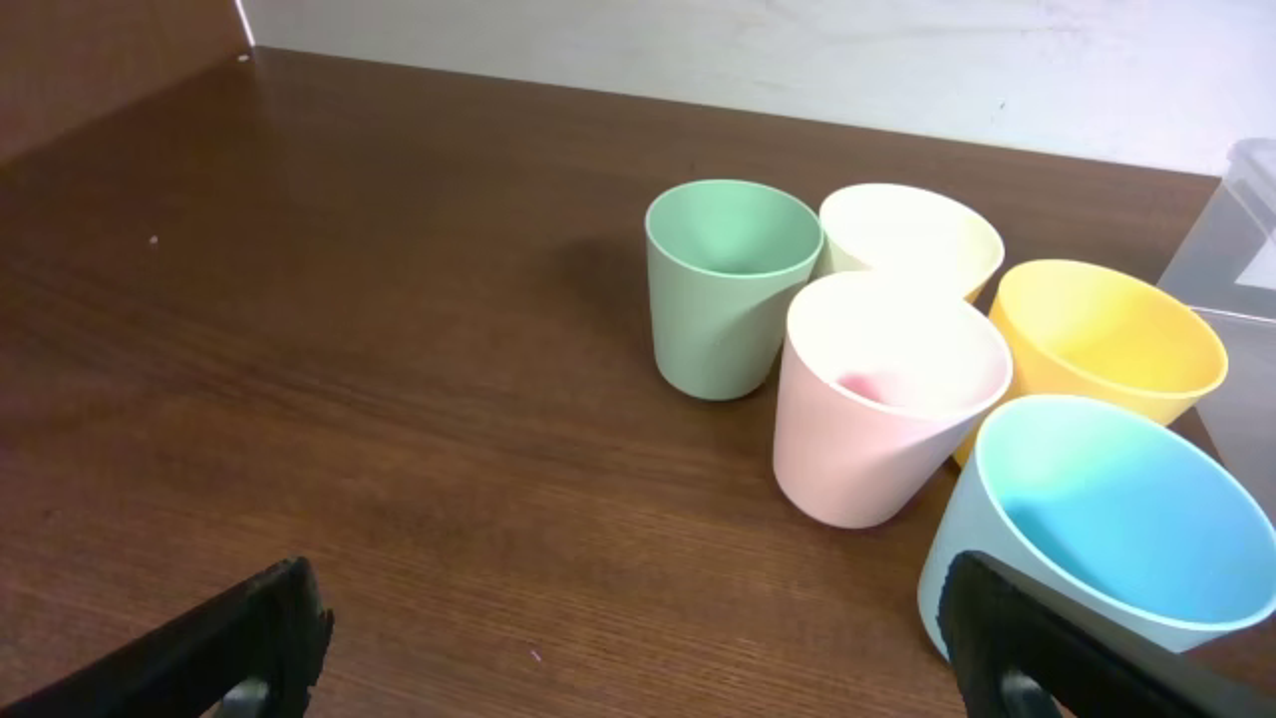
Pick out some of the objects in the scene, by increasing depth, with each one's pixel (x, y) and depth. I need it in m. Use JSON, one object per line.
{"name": "light blue cup", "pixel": [1099, 503], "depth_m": 0.220}
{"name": "yellow cup", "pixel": [1069, 328], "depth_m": 0.273}
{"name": "pink cup", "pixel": [882, 379], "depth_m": 0.277}
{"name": "green cup", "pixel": [726, 260], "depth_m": 0.320}

